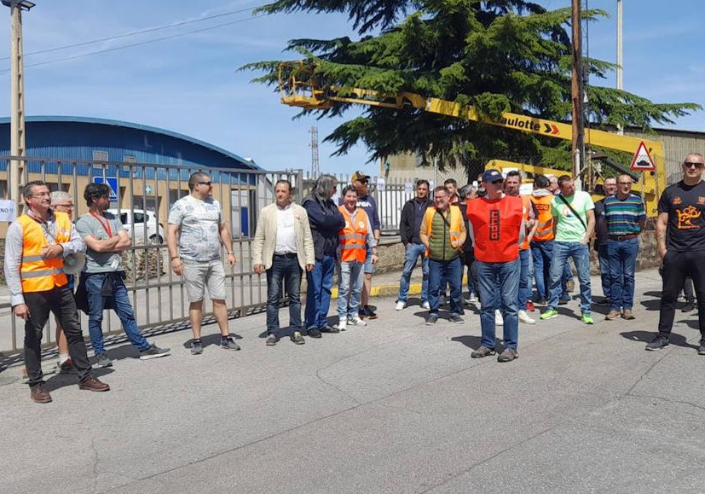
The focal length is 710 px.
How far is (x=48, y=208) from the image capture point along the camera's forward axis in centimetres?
611

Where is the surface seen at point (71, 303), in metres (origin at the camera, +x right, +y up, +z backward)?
(-2.43, -0.48, -6.18)

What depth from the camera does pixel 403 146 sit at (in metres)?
20.1

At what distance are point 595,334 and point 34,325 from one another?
600 centimetres

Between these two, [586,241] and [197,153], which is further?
[197,153]

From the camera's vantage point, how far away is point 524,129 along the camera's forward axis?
17.6m

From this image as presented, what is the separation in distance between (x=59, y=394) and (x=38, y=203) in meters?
1.67

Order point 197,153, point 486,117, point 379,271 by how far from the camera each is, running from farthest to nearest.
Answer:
point 197,153 > point 486,117 > point 379,271

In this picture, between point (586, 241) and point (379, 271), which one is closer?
point (586, 241)

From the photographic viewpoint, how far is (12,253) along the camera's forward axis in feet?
19.0

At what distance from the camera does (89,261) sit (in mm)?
6932

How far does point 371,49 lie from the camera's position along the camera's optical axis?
1933cm

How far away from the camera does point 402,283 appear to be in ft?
34.2

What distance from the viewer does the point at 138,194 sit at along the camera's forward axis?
911cm

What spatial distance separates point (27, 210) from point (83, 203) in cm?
420

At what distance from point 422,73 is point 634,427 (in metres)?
14.8

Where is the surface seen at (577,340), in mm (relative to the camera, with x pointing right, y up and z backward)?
(2512, -1043, -7968)

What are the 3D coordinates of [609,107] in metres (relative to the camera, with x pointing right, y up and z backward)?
(7.16, 3.90, -19.69)

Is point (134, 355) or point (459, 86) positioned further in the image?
point (459, 86)

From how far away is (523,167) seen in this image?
56.2 ft

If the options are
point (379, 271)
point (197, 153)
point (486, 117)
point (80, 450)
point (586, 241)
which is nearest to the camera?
point (80, 450)

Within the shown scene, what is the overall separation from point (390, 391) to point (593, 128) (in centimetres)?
1612

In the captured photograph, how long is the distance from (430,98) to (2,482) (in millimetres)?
15245
